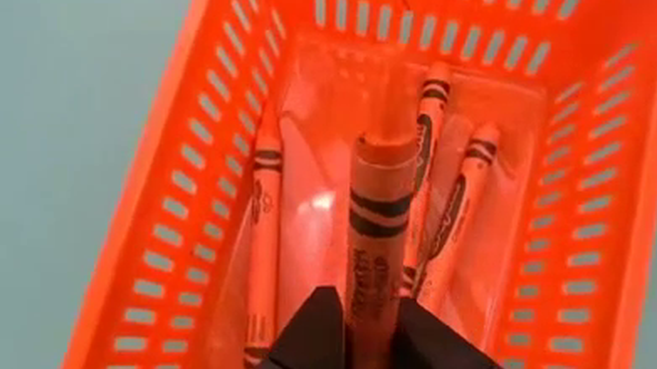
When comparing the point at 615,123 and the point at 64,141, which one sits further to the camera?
the point at 64,141

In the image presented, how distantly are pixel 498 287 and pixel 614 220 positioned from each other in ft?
0.153

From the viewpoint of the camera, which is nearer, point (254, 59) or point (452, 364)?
point (452, 364)

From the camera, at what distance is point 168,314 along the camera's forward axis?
0.478 ft

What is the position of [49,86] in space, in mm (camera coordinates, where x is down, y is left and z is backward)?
(-34, 96, -188)

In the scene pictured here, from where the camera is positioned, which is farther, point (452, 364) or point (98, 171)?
point (98, 171)

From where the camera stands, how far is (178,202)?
0.457 feet

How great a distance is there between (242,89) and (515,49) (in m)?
0.088

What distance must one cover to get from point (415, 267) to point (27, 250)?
122 mm

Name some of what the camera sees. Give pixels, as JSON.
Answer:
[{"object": "orange crayon", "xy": [380, 208]}]

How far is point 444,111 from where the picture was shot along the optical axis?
18.4cm

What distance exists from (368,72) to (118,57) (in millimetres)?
87

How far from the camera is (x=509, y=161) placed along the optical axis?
180mm

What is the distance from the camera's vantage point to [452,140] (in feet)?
0.597

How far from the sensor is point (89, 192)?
17.3 centimetres

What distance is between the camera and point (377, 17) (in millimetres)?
181

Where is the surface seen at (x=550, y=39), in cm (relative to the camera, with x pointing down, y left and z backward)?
(-4.4, -6.8, -17.1)

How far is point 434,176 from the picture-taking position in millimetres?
178
